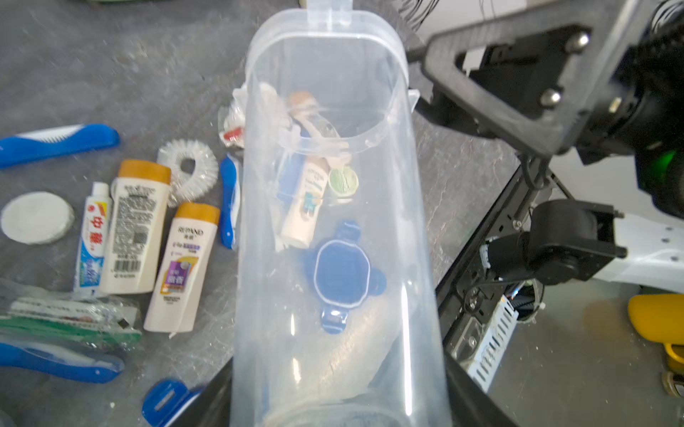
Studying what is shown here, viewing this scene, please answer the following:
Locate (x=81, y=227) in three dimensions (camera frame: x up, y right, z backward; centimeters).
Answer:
(-1.0, -25.4, -23.5)

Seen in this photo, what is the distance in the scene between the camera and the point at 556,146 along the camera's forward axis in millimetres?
117

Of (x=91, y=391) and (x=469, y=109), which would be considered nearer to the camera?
(x=469, y=109)

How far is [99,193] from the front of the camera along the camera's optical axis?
234 mm

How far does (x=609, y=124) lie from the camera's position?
0.16 meters

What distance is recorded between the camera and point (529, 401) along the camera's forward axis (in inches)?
13.43

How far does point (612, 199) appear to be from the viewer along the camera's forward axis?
0.49 meters

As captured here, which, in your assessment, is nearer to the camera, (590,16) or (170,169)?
(590,16)

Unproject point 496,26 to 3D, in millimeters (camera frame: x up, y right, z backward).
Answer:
(79, 70, -106)

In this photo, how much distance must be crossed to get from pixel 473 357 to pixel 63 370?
44.0 centimetres

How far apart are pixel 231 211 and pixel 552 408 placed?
51.9 cm

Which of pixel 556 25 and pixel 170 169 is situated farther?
pixel 170 169

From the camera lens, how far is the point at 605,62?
0.335 ft

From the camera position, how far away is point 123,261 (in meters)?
0.21

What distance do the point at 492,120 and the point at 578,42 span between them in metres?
0.04

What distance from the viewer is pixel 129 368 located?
0.22 metres

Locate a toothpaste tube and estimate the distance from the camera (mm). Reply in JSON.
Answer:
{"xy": [93, 240], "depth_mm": 224}

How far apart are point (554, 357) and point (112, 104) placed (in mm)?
698
